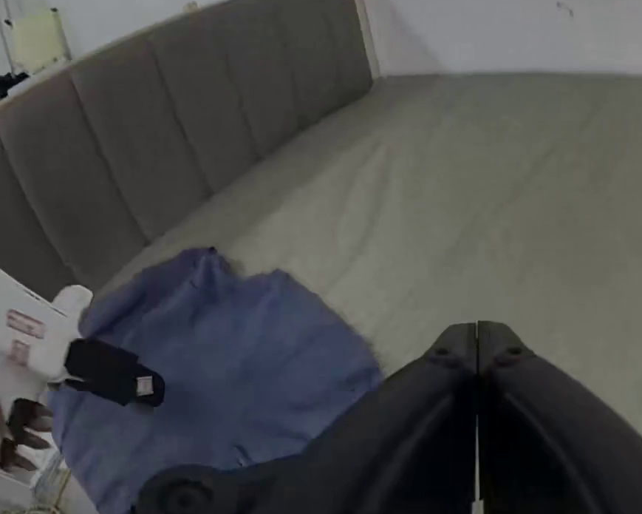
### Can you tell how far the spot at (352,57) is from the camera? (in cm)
about 108.6 cm

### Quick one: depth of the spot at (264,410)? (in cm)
about 43.6 cm

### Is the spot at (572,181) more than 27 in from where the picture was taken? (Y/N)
N

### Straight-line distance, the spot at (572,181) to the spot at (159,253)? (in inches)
about 28.0 in

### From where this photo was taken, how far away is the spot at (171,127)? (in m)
about 0.783 m

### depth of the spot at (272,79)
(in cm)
about 91.1 cm

